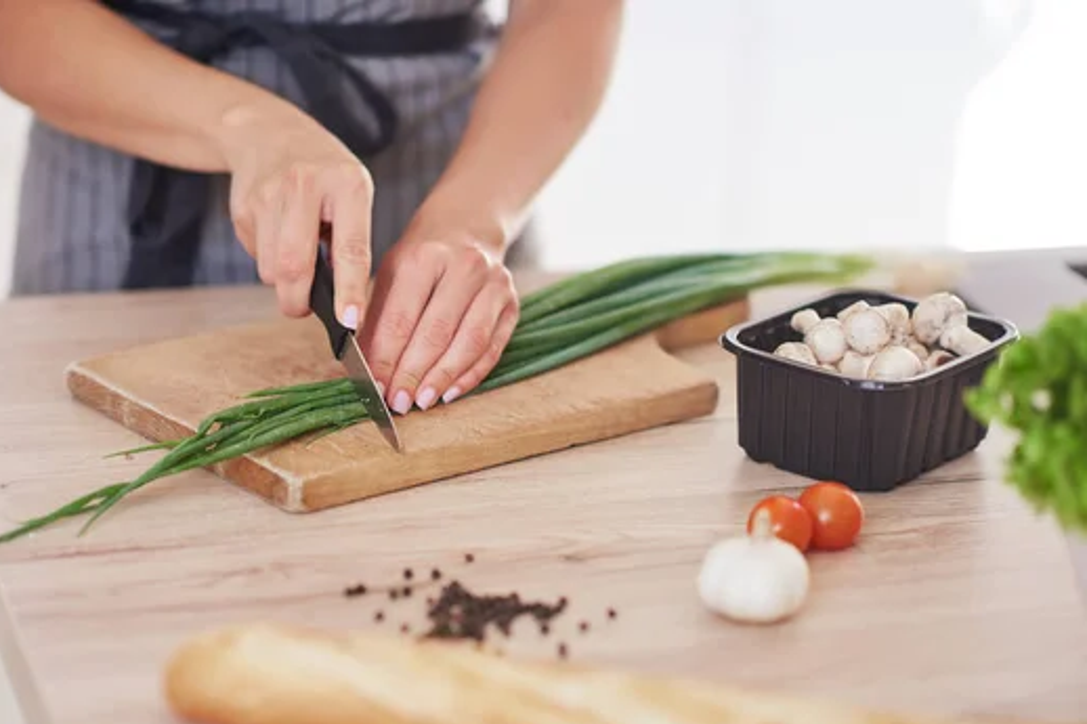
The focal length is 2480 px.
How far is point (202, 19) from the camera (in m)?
1.66
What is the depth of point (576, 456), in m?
1.39
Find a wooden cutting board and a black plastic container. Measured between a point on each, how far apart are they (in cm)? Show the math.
Wooden cutting board: pixel (427, 439), depth ≈ 135.7 cm
Black plastic container: pixel (855, 408), depth ≈ 131.4 cm
Difference in the image plane ≈ 22.8 cm
Depth difference = 135.7 - 131.4 = 4.3 cm
Distance = √(difference in the image plane² + depth difference²) = √(22.8² + 4.3²) = 23.2 cm
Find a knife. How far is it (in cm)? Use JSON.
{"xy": [347, 345], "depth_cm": 137.0}
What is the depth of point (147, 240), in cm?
171.9
